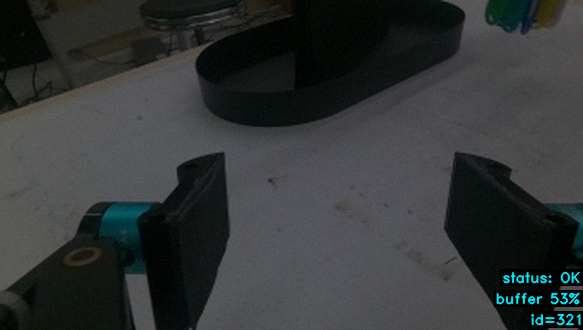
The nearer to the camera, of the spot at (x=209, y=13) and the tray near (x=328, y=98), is the tray near (x=328, y=98).
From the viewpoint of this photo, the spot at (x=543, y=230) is 7 cm away.
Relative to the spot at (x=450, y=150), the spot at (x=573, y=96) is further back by 4 cm.
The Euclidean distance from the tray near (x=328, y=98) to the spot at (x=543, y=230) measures 23 cm.
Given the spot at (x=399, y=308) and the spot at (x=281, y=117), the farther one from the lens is the spot at (x=281, y=117).
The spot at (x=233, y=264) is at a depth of 19 cm.
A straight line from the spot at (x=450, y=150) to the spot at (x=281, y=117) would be 12 cm long.
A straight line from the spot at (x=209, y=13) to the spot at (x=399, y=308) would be 105 cm long.
